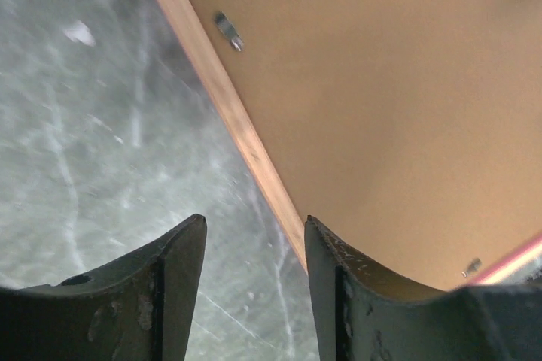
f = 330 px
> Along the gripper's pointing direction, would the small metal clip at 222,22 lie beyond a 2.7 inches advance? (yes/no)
yes
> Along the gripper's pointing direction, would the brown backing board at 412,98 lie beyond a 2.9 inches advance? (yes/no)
yes
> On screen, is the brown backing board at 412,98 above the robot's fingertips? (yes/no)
yes
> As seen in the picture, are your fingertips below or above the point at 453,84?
below
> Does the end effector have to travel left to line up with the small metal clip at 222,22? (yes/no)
yes
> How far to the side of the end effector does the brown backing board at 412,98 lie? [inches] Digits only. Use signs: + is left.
-4.6
